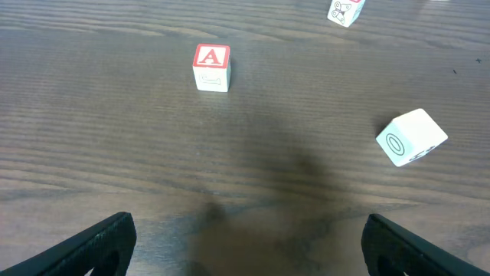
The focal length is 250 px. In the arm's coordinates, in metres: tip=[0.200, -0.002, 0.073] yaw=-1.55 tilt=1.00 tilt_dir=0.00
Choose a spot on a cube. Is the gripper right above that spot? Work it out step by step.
Cube: at (344, 11)
Where the gripper would land: (241, 253)
Error right in the picture ~ 0.113 m
Error up in the picture ~ 0.250 m
Picture right, in the arm's axes = (cos(yaw), sin(yaw)) = (cos(-1.55), sin(-1.55)) = (0.021, -1.000)
Picture up, in the arm's axes = (-sin(yaw), cos(yaw)) = (1.000, 0.021)
Move = error right * picture right + error up * picture up = 0.113 * (0.021, -1.000) + 0.250 * (1.000, 0.021) = (0.252, -0.108) m
Goal = tip + move = (0.200, -0.002) + (0.252, -0.108) = (0.452, -0.110) m
Length of the move = sqrt(0.252**2 + (-0.108)**2) = 0.274 m
Lined up (within 0.02 m)? 0.274 >= 0.02, so no
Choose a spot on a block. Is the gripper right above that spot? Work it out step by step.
Block: at (412, 135)
Where the gripper would land: (241, 253)
Error right in the picture ~ 0.125 m
Error up in the picture ~ 0.077 m
Picture right, in the arm's axes = (cos(yaw), sin(yaw)) = (cos(-1.55), sin(-1.55)) = (0.021, -1.000)
Picture up, in the arm's axes = (-sin(yaw), cos(yaw)) = (1.000, 0.021)
Move = error right * picture right + error up * picture up = 0.125 * (0.021, -1.000) + 0.077 * (1.000, 0.021) = (0.080, -0.123) m
Goal = tip + move = (0.200, -0.002) + (0.080, -0.123) = (0.280, -0.125) m
Length of the move = sqrt(0.080**2 + (-0.123)**2) = 0.147 m
Lined up (within 0.02 m)? 0.147 >= 0.02, so no
